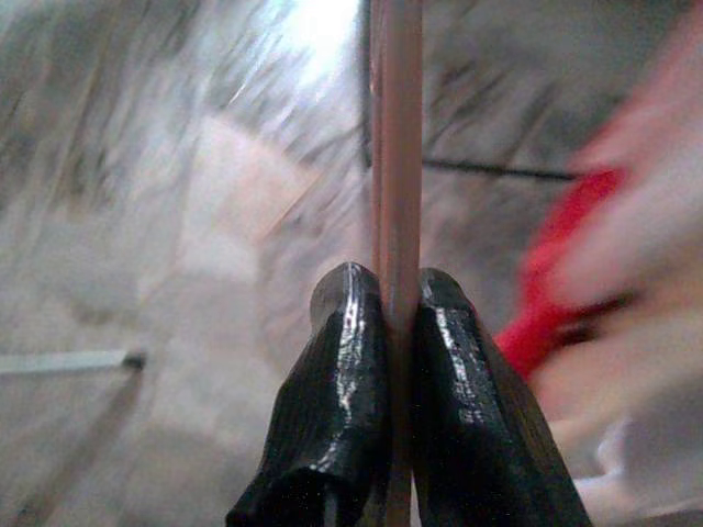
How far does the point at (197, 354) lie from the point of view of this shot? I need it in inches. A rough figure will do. 30
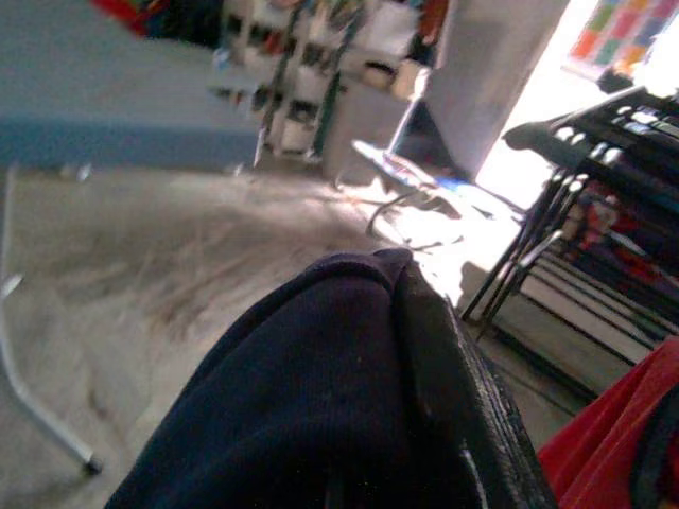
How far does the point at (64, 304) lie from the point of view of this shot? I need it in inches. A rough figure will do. 42
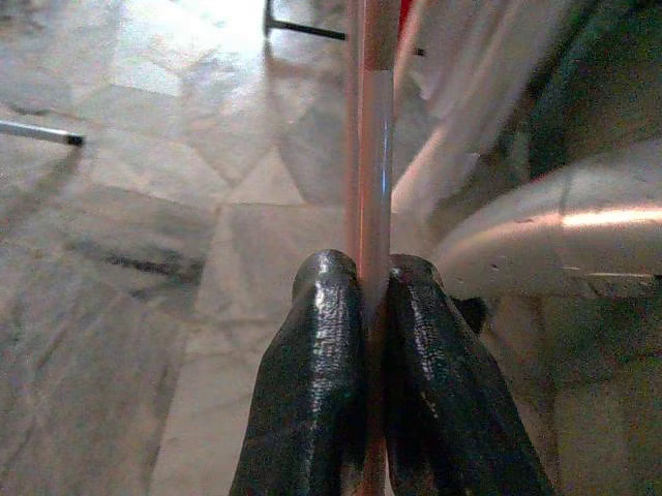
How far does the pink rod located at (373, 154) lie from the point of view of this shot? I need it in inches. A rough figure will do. 3
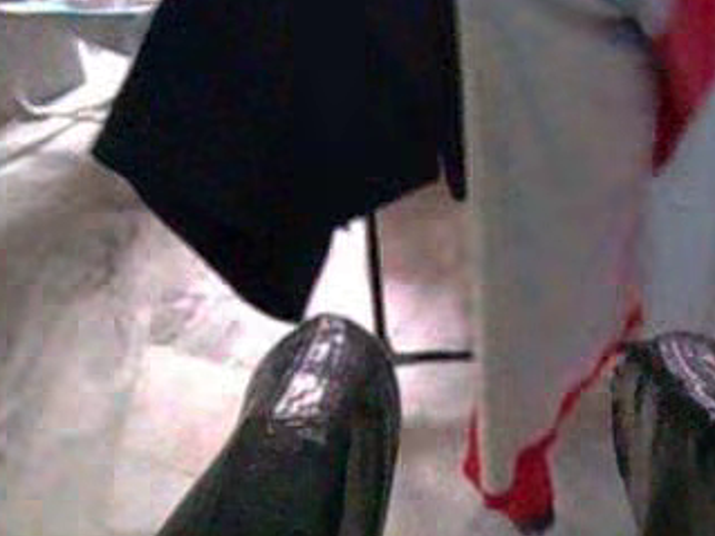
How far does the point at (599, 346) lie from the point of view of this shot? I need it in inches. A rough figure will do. 30
